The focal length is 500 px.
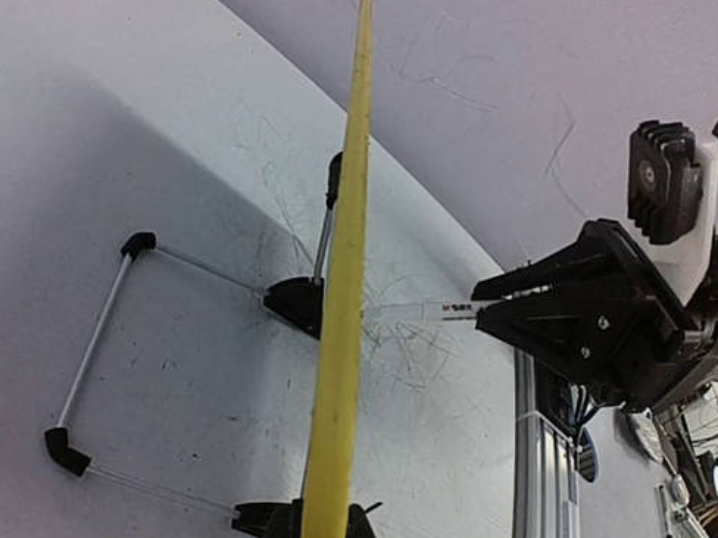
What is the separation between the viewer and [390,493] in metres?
0.324

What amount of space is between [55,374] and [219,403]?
0.317 feet

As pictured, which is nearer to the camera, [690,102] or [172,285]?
[172,285]

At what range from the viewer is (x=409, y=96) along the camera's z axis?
2.144 ft

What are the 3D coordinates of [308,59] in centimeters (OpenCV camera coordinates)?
(-6.7, -29.1, 65.2)

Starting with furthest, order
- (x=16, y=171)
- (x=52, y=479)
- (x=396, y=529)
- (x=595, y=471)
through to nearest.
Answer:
(x=595, y=471) → (x=396, y=529) → (x=16, y=171) → (x=52, y=479)

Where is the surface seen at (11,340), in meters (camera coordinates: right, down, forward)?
(-0.169, 0.035, 0.202)

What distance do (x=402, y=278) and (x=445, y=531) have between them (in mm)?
247

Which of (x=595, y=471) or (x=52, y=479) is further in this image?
(x=595, y=471)

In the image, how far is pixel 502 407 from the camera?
1.633ft

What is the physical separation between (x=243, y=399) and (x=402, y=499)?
137 mm

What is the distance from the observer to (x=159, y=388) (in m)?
0.251

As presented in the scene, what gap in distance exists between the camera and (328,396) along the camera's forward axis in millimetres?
67

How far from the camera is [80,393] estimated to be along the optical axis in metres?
0.216

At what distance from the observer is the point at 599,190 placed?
66.0 centimetres

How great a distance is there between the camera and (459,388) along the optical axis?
46.1cm

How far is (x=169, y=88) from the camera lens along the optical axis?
408mm

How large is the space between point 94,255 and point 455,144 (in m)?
0.528

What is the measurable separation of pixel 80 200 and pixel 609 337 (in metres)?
0.315

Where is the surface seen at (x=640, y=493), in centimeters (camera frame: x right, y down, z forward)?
(45.5, 35.4, 66.2)

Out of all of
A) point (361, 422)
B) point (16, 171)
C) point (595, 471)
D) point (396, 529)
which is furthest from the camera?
point (595, 471)

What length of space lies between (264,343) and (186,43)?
1.134 feet

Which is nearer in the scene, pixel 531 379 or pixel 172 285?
pixel 172 285
